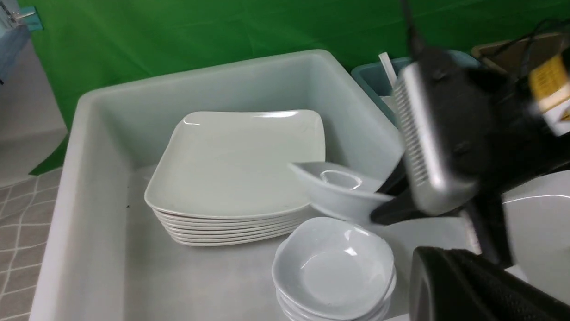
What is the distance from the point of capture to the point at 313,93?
0.727m

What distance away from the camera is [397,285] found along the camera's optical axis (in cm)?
50.8

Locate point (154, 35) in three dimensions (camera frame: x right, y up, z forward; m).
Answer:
(-0.209, 0.200, 0.676)

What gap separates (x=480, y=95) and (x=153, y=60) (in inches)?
23.28

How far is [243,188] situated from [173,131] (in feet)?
0.698

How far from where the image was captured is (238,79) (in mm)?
696

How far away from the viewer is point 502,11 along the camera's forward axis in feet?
2.596

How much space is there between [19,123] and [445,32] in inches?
35.72

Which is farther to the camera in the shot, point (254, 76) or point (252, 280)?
point (254, 76)

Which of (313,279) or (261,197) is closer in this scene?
(313,279)

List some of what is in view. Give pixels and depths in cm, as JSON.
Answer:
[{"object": "stacked plates", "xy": [236, 170], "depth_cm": 61.3}]

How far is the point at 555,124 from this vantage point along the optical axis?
0.677 ft

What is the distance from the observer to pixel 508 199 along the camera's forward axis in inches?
23.26

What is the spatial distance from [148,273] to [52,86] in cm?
35.9

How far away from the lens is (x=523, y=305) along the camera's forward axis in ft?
0.286

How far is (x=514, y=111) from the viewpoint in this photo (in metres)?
0.219

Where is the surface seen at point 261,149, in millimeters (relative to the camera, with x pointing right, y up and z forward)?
(-37, 16, 645)

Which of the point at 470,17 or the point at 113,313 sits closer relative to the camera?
the point at 113,313
